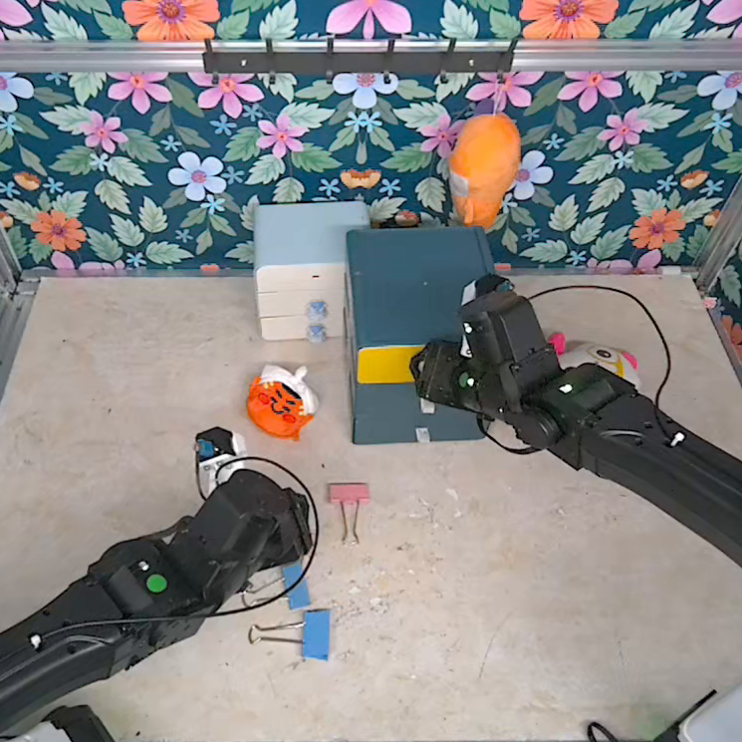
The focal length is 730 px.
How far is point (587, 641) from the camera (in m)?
0.85
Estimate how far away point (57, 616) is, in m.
0.52
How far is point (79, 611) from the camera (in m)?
0.53
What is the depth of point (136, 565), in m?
0.57
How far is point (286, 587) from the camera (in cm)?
89.5
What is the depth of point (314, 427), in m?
1.03
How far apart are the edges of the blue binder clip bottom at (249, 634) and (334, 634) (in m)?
0.10
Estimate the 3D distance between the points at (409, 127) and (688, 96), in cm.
39.0
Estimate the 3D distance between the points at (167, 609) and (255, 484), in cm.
12.3
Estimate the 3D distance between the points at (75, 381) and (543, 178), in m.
0.79
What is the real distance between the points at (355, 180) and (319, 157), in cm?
7.3
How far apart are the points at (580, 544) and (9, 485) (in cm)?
75.7
